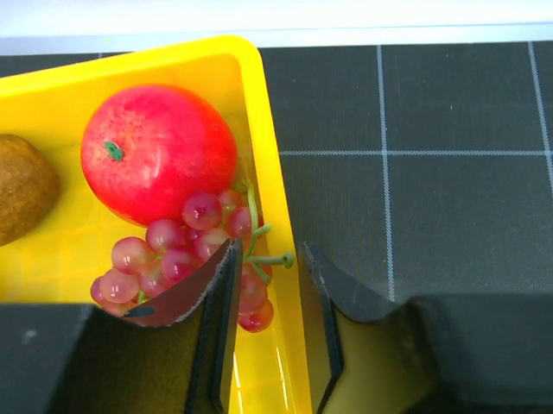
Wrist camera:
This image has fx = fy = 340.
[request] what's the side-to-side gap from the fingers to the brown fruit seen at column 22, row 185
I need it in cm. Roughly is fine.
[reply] 15 centimetres to the left
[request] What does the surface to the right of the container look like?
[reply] It is a dark surface marked with a grid of pale lines.
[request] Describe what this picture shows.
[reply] A dark two-fingered gripper is over a yellow bin holding a bunch of reddish grapes, a round red fruit and a brown rounded item, next to a dark surface with grid lines.
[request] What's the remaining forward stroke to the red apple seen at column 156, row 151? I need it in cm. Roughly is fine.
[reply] 4 centimetres
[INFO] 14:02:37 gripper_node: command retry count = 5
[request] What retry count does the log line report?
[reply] 5 retries
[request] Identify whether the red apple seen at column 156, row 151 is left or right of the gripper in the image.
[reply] left
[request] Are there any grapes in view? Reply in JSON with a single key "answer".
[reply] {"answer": "yes"}
